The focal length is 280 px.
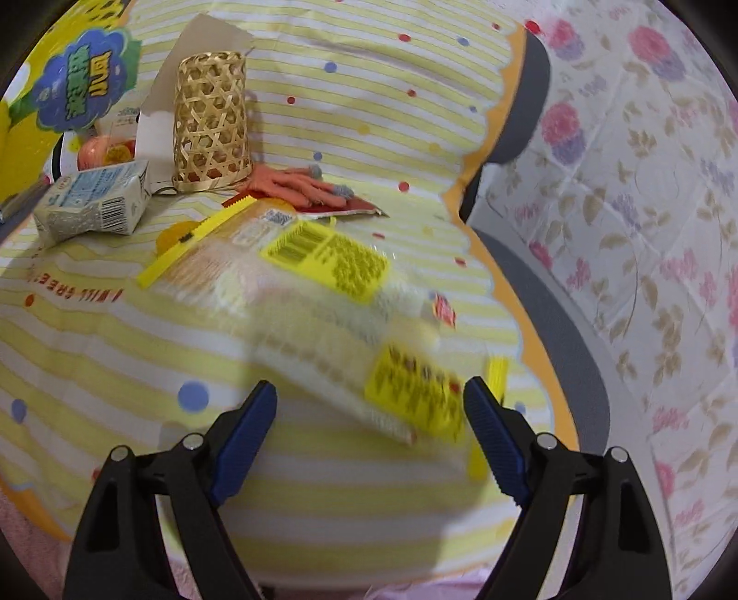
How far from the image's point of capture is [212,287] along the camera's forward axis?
13.9 centimetres

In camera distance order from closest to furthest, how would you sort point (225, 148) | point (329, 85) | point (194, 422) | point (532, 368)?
point (194, 422)
point (532, 368)
point (225, 148)
point (329, 85)

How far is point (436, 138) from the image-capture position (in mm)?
303

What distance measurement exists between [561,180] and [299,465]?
2.004 feet

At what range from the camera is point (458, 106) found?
0.892 feet

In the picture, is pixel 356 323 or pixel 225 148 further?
pixel 225 148

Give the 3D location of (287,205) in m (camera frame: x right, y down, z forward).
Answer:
(-0.062, -0.082, 0.202)

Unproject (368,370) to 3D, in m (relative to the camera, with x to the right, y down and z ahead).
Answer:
(0.000, 0.026, 0.125)

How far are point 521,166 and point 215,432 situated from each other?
0.694m

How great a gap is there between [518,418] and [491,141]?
1.165ft

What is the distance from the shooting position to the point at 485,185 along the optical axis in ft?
2.067

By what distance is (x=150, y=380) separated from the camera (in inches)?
3.88

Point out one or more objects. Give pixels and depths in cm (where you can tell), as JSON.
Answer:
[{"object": "woven cup", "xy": [212, 120], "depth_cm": 17.9}, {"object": "wrapper", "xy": [322, 276], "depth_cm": 14.7}, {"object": "squashed milk carton", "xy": [92, 207]}, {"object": "red packet", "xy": [350, 210], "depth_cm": 24.7}]

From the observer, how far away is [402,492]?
10.6 centimetres

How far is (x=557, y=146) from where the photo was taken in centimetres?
41.1

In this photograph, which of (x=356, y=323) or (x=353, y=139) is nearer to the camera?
(x=356, y=323)

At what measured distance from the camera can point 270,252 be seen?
15.2 centimetres

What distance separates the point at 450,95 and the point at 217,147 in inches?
10.66
